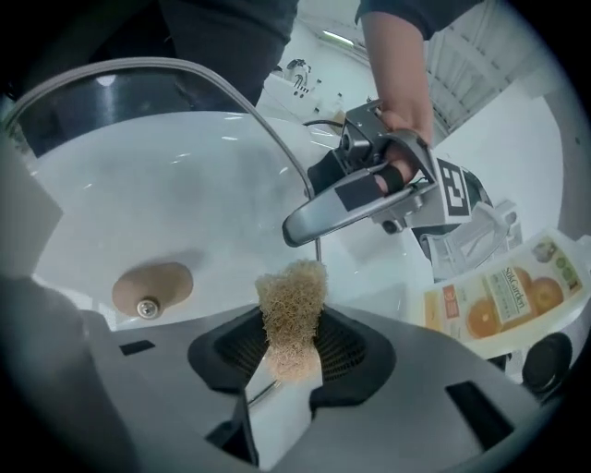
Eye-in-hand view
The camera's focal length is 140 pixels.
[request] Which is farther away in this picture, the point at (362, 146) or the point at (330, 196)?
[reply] point at (362, 146)
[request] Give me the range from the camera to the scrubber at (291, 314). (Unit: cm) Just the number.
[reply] 8.8
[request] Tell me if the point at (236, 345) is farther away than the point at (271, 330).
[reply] No
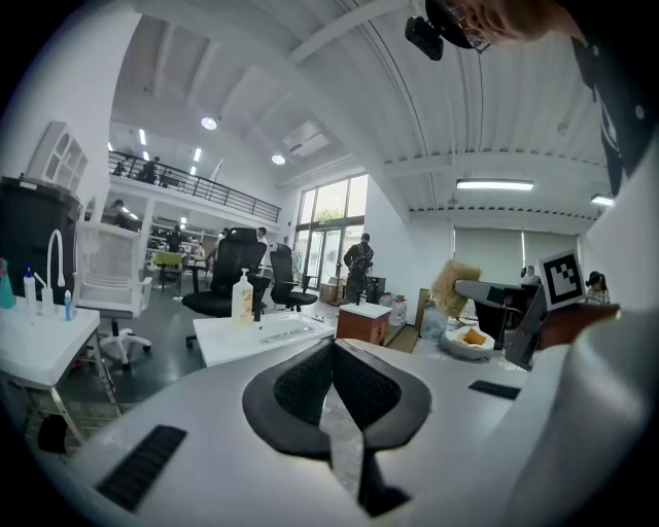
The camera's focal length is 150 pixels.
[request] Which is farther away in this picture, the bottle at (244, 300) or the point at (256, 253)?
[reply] point at (256, 253)
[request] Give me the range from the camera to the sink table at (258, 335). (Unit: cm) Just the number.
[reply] 69.3
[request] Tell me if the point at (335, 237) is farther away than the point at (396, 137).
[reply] Yes
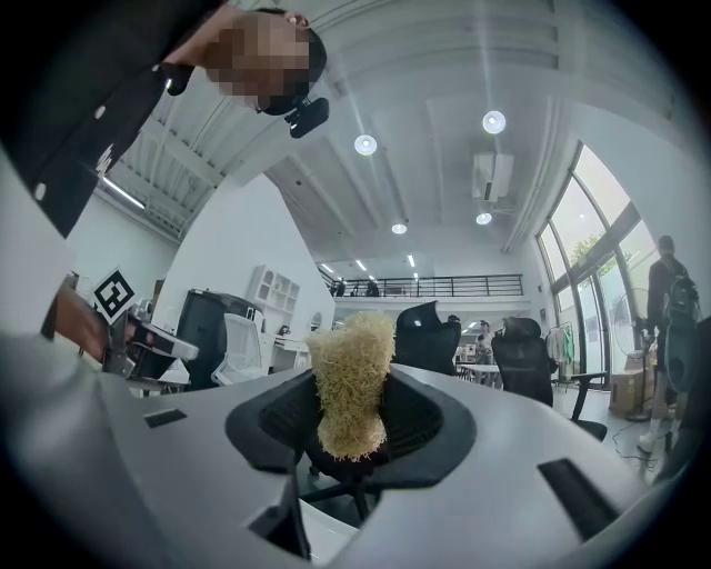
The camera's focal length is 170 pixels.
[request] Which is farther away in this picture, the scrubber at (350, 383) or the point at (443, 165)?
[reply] point at (443, 165)
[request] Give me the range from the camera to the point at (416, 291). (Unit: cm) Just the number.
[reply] 545.3
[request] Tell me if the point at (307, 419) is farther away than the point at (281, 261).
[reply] No
